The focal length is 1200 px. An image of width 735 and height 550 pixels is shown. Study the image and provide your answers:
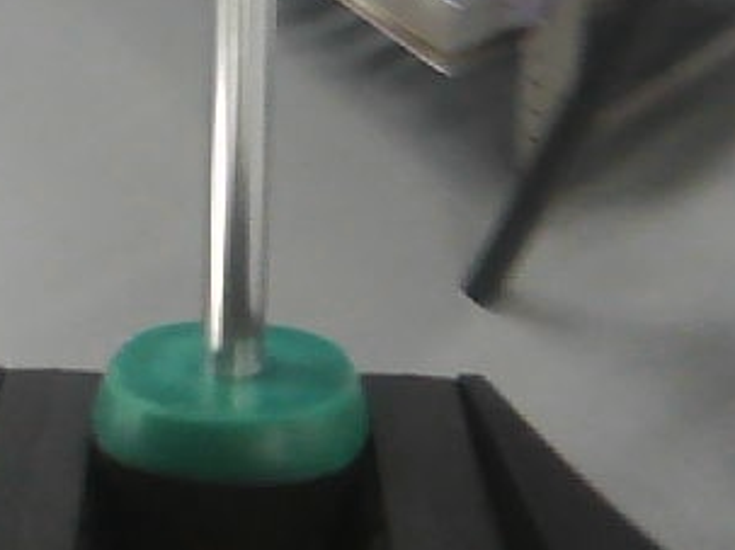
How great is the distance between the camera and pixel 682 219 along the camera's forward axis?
174.1cm

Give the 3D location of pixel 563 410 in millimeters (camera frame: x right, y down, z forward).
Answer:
(235, 162, 1526)

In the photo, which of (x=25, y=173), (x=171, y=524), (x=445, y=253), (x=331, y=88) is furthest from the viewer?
(x=331, y=88)

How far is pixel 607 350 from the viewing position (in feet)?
5.212

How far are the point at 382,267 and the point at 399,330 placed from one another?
11.2 centimetres

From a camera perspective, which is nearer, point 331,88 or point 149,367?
point 149,367

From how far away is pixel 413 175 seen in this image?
1.800m

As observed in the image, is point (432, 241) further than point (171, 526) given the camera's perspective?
Yes

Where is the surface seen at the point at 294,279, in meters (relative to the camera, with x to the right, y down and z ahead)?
(-0.099, 0.007, 1.658)

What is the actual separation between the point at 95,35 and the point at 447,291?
82.8 cm

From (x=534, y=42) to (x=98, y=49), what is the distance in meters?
0.809

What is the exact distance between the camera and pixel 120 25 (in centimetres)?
206.6

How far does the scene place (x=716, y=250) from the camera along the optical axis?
1703 millimetres

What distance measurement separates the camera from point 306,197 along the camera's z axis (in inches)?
69.57

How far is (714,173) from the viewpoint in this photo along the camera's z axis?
1804 mm

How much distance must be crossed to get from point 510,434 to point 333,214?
5.389 ft

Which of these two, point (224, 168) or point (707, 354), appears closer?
point (224, 168)

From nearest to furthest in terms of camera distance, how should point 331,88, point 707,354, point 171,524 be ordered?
point 171,524
point 707,354
point 331,88

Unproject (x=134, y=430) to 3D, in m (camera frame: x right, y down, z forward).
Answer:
(-0.020, 0.014, 0.105)

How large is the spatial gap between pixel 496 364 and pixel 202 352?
1467mm

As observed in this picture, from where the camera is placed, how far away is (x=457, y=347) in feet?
5.216

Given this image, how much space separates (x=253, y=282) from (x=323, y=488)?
1.9 centimetres

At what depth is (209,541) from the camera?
10.4 cm
